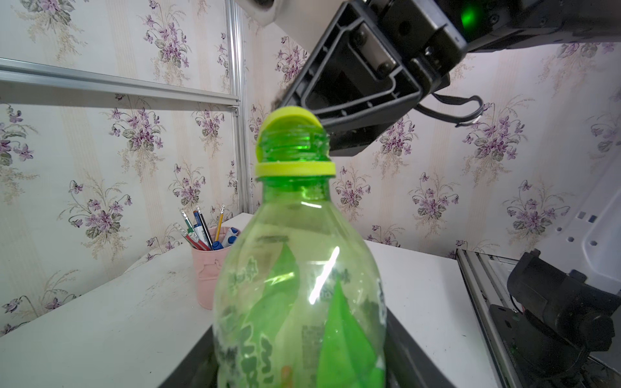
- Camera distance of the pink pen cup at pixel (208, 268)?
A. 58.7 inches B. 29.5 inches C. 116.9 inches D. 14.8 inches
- D. 14.8 inches
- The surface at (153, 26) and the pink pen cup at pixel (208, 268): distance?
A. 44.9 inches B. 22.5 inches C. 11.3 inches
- B. 22.5 inches
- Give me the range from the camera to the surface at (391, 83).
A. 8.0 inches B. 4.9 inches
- B. 4.9 inches
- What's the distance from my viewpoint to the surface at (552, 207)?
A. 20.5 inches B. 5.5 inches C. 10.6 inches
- A. 20.5 inches
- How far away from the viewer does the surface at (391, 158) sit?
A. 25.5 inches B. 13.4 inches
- A. 25.5 inches
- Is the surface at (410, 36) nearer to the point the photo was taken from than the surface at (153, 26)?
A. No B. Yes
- B. Yes
